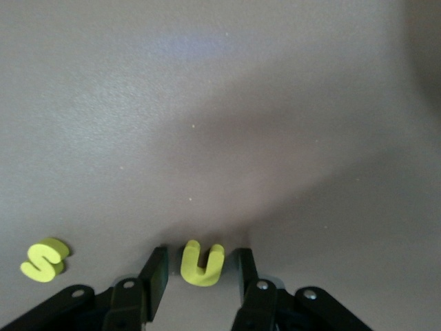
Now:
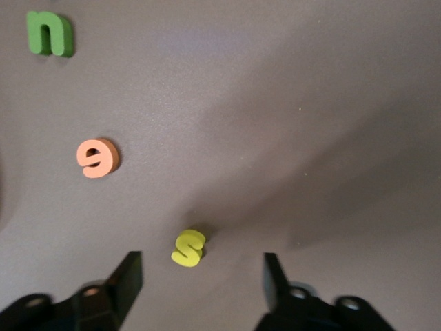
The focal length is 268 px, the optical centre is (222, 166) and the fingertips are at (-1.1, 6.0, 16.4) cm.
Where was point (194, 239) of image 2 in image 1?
[51, 252]
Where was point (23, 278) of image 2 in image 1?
out of view
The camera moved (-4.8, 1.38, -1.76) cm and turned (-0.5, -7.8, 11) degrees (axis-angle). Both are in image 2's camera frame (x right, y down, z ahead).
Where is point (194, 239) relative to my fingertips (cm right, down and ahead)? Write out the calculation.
Match in image 1: (51, 252)
Lens distortion: small
With the camera's turn undone = (51, 252) rotated by (0.5, 7.8, -11) degrees = (116, 269)
Shift in x = 116 - 194 = -78 px
Pixels from centre = 116 - 222 = -106 px
Depth = (focal length * move right - pixels from centre * move ahead) / shift = (268 * (-4.8) - (-106) * (-1.76)) / (-78) = (-1286.4 - 186.56) / (-78) = -1472.96 / (-78) = 18.9 cm
Right of the camera = (x - centre x) * depth / focal length = (194 - 222) * 18.9 / 268 = -2.0 cm
Down from the camera = (y - centre y) * depth / focal length = (239 - 166) * 18.9 / 268 = 5.1 cm
From the fingertips = (right, down, depth) - fingertips = (-2.0, 5.1, 18.9) - (-1.1, 6.0, 16.4) = (-0.9, -0.9, 2.5) cm
If I closed now, would that point be between the fingertips? no
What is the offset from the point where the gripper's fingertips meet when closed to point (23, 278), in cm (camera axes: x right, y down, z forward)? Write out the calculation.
Match in image 1: out of view, so can't triangulate
Depth ≈ 21.7 cm
Right of the camera ≈ -16.4 cm
Down from the camera ≈ 9.2 cm
From the fingertips = (right, down, depth) - fingertips = (-16.4, 9.2, 21.7) - (-1.1, 6.0, 16.4) = (-15.3, 3.2, 5.3) cm
If I closed now, would that point be between the fingertips? no
